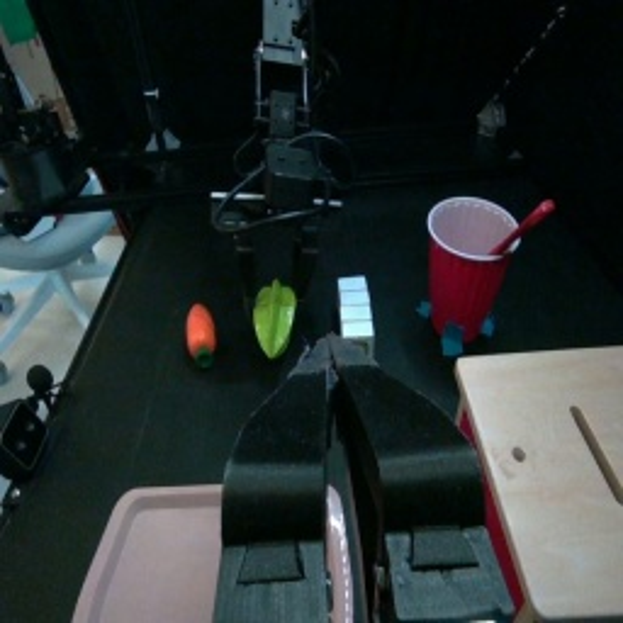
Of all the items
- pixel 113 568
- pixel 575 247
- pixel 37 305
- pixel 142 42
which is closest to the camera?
pixel 113 568

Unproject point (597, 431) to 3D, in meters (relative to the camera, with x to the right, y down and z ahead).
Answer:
(0.194, 0.063, 0.258)

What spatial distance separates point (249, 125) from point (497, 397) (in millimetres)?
705

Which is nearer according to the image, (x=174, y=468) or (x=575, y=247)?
(x=174, y=468)

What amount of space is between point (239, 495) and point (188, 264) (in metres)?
0.583

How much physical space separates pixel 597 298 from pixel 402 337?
281 mm

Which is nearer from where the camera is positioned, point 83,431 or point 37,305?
point 83,431

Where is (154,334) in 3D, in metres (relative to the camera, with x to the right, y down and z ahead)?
(-0.215, 0.025, 0.517)

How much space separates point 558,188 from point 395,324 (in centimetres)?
38.8

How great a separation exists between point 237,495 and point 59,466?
1.387ft

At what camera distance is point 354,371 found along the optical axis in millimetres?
113

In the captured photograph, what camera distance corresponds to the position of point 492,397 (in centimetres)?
28.2

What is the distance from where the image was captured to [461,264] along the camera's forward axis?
0.400 meters

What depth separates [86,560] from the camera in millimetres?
337

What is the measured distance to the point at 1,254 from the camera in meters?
1.208

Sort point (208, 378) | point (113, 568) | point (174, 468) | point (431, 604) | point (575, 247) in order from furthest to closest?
point (575, 247) → point (208, 378) → point (174, 468) → point (113, 568) → point (431, 604)

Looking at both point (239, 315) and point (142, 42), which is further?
point (142, 42)

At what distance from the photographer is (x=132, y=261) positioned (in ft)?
2.067

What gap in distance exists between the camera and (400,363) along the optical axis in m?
0.464

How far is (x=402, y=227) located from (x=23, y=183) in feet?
2.251

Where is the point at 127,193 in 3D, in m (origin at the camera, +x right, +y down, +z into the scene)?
(-0.356, -0.167, 0.728)

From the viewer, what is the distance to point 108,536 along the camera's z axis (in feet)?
1.109

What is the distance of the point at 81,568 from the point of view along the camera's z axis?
333 millimetres
